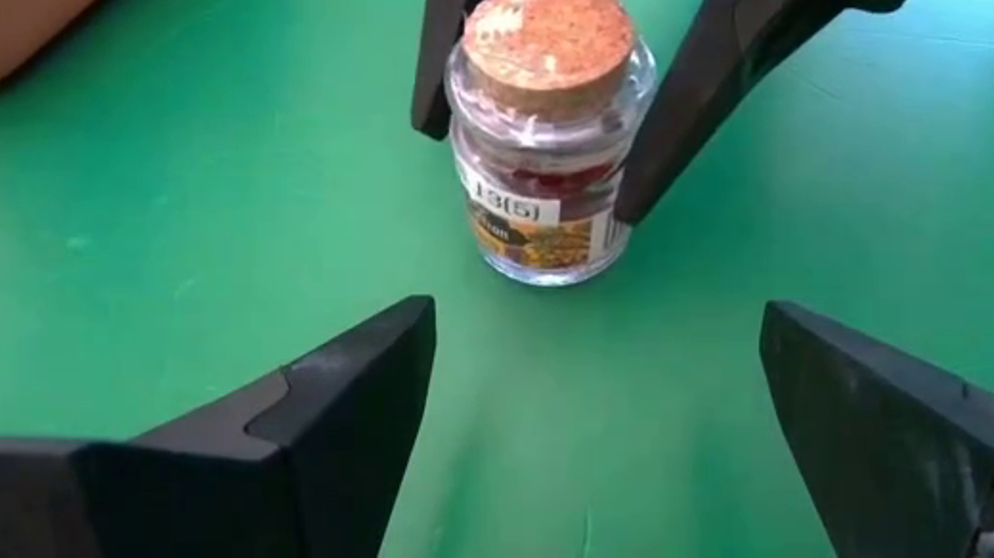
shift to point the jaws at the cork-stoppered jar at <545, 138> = 0.010 meters left, then 0.034 meters up
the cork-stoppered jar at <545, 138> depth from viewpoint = 0.101 meters
